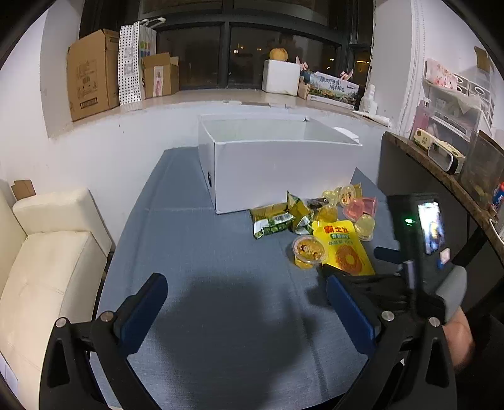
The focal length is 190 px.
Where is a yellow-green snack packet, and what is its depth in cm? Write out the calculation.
Location: (270, 219)
Edges: (253, 224), (292, 215)
Apparent size = sqrt((292 - 253)**2 + (224 - 215)**2) = 40 px
True size ~ 5.8 cm
Depth = focal length * true size / apparent size = 190 * 5.8 / 40 = 27.6 cm
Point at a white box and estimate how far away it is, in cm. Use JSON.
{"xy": [254, 157], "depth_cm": 25.9}
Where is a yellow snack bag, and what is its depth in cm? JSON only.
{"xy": [347, 255], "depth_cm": 24.3}
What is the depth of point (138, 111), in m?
0.454
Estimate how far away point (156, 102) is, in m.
0.531
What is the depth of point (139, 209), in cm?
30.7
